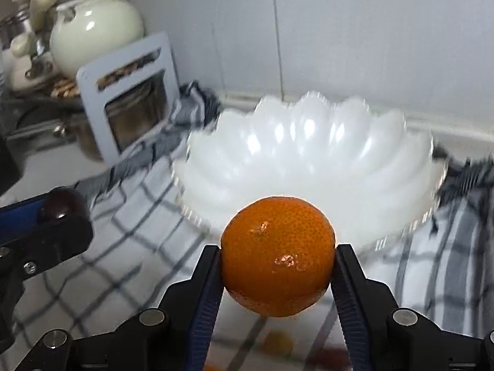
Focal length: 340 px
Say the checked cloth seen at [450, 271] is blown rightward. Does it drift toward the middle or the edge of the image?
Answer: the edge
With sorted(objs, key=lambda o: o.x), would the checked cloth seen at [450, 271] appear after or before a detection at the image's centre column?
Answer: after
